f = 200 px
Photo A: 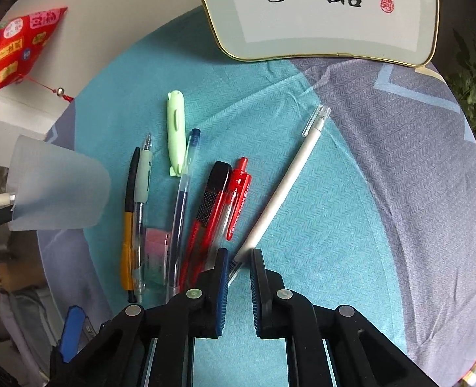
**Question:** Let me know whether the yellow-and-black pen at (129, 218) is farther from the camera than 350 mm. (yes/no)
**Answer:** no

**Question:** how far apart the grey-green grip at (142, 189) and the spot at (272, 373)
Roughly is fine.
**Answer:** I'd say 178 mm.

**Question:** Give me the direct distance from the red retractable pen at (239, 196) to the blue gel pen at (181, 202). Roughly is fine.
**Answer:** Just about 41 mm.

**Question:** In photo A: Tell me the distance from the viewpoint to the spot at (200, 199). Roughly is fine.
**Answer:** Roughly 138 mm.

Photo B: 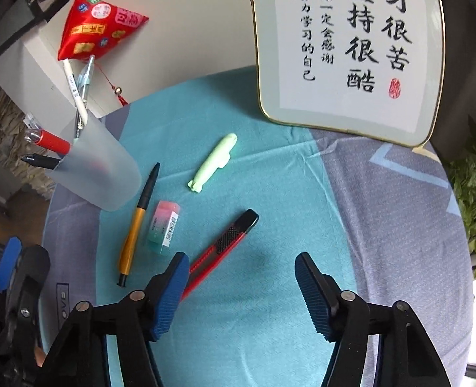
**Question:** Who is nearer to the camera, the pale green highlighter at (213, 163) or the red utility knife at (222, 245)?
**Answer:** The red utility knife is the nearer one.

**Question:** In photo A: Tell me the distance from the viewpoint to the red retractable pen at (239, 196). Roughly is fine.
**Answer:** The red retractable pen at (239, 196) sits about 126 mm away.

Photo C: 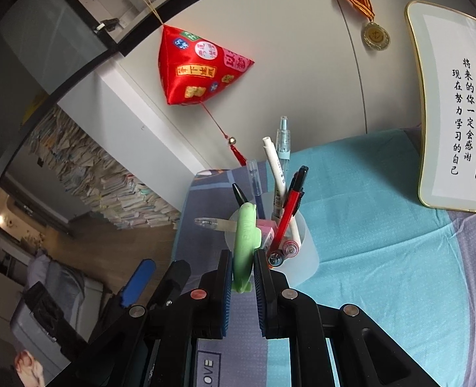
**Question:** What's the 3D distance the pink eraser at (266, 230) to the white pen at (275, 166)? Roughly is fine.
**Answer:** I'd say 48 mm.

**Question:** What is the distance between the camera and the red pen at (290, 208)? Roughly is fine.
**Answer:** The red pen at (290, 208) sits about 144 mm away.

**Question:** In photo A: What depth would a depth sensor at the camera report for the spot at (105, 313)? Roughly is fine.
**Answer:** I'd say 155 mm.

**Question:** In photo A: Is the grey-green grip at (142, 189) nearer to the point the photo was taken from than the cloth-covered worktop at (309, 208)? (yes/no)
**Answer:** no

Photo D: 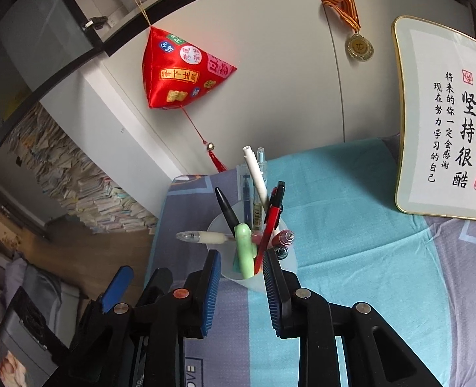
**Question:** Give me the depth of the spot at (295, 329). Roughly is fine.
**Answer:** It's 63 mm away.

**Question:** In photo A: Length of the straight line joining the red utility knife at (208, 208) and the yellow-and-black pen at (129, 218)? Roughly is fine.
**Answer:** It's about 69 mm.

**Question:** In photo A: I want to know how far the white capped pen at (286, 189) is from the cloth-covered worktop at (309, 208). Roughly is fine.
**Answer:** Around 19 mm.

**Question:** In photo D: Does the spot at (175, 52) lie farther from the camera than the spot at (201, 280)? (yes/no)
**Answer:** yes

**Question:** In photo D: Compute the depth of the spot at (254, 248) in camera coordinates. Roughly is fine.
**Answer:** Its depth is about 166 mm.

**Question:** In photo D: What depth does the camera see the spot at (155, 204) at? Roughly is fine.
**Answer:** The depth is 761 mm.

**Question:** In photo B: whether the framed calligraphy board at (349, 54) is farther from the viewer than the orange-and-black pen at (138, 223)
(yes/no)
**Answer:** no

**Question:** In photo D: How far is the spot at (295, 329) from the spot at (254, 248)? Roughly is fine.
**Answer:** About 104 mm.

